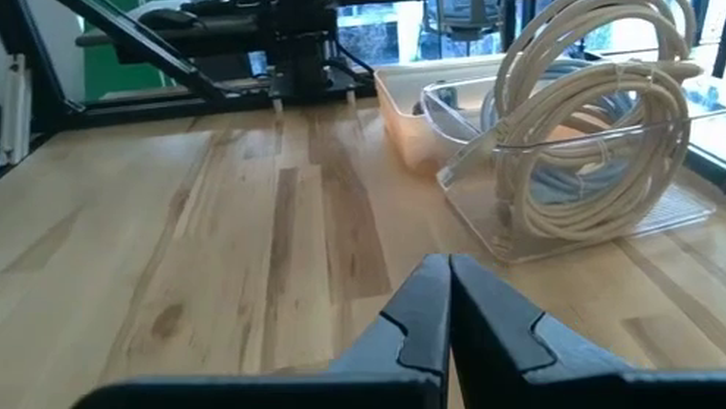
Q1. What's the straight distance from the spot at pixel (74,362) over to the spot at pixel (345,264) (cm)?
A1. I get 18.4 centimeters.

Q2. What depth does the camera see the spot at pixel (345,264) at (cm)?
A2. Somewhere near 37.5 centimeters.

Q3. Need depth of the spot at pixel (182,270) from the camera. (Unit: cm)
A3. 38.9 centimeters or so.

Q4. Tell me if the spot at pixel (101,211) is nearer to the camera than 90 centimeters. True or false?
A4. true

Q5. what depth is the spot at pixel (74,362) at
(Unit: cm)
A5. The depth is 31.6 centimeters.

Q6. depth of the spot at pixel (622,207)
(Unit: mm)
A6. The spot at pixel (622,207) sits about 349 millimeters away.

